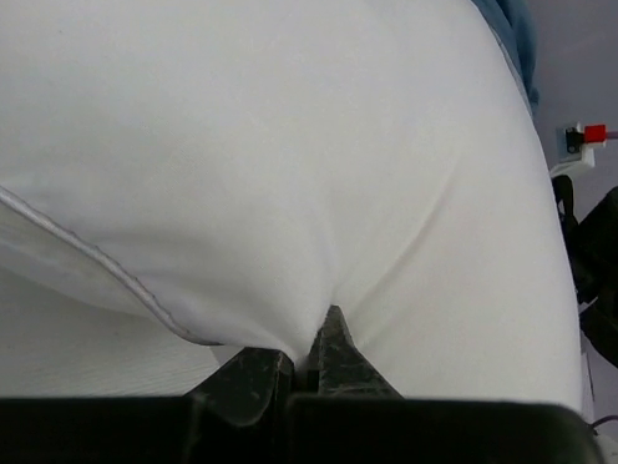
What distance is the spot at [267, 387] from the camera at? Tell me briefly.

Looks like 3.3 inches.

If you measured straight from the white fabric at [314, 144] to the spot at [332, 160] with a ruler, what would you get? Tell me briefly.

Somewhere around 0.3 inches.

distance from the spot at [420, 253] to the spot at [141, 281]? Tell me briefly.

Best guess: 3.6 inches.

how far away is the spot at [267, 387] from the spot at [379, 288]
Tell me briefly.

Close to 3.0 inches.

Determine the distance from the spot at [233, 235] to the spot at [395, 225]. Tell me briefly.

Just about 2.4 inches.

Estimate the distance between the camera and the white fabric at [314, 144]. Tell me briefly.

Close to 5.5 inches.

Camera-wise, the spot at [420, 253] or the spot at [233, 235], which is closer? Answer in a sentence.

The spot at [233, 235] is the nearer one.

